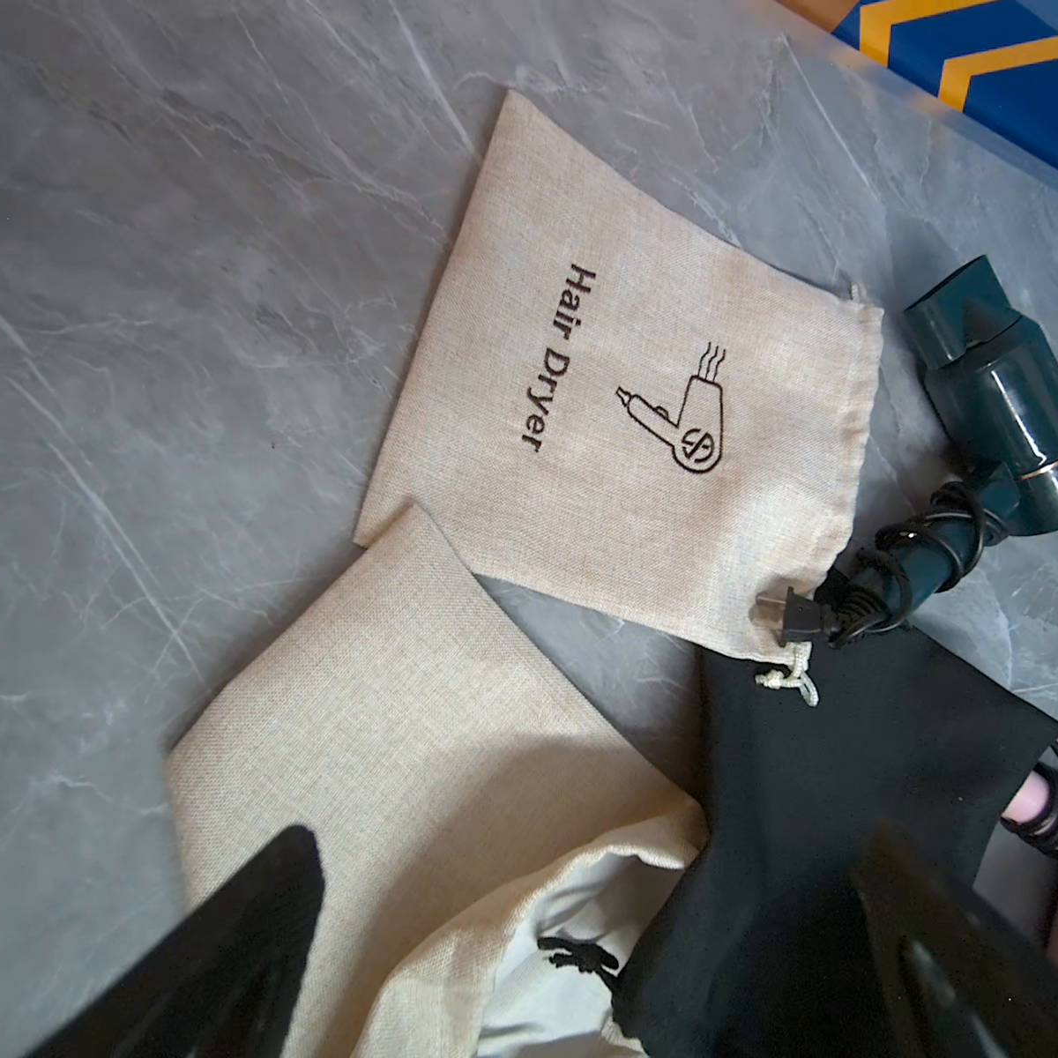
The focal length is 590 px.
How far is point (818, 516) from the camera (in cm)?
32.1
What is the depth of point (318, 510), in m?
0.24
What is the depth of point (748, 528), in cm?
30.9
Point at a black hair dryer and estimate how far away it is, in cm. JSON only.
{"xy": [1039, 479], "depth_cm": 35.6}
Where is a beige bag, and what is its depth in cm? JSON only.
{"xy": [628, 435], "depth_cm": 30.3}
